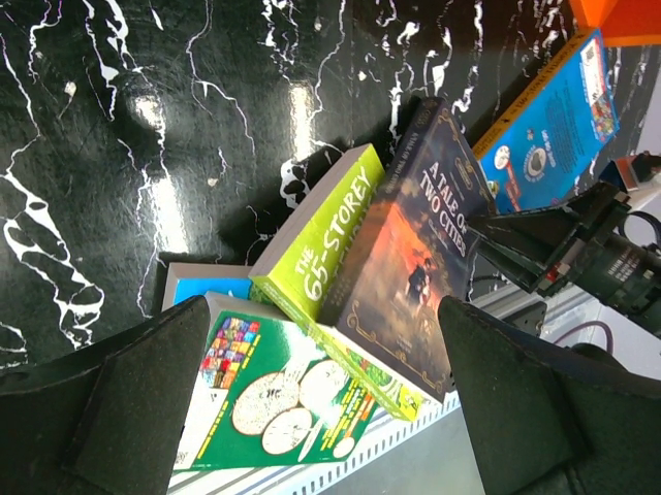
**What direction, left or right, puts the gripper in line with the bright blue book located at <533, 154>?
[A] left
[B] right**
[B] right

